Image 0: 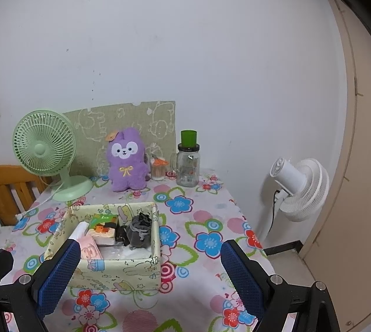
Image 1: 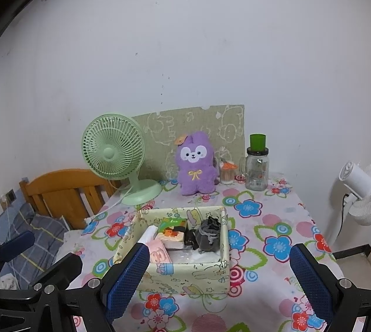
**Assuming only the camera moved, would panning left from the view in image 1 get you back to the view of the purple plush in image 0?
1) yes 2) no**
2) no

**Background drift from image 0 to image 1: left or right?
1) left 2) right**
2) right

